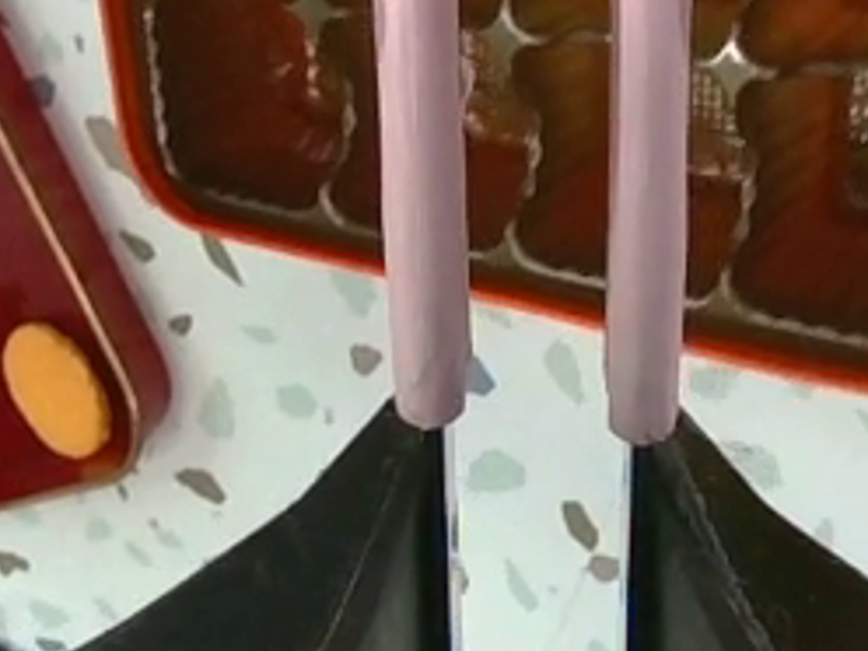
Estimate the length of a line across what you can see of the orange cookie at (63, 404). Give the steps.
Physical span ≈ 4.5 cm
Endpoints: (19, 327), (94, 457)
Apparent span = sqrt((94 - 19)^2 + (457 - 327)^2) = 150 px
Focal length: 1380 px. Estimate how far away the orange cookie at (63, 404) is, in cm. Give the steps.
Distance from the camera = focal length * physical span / apparent span = 1380 * 4.5 / 150 = 41.4 cm
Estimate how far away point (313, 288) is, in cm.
35.9
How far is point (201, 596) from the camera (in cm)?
8.8
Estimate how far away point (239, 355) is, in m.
0.383
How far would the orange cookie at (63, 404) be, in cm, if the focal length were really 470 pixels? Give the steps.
Distance from the camera = focal length * physical span / apparent span = 470 * 4.5 / 150 = 14.1 cm
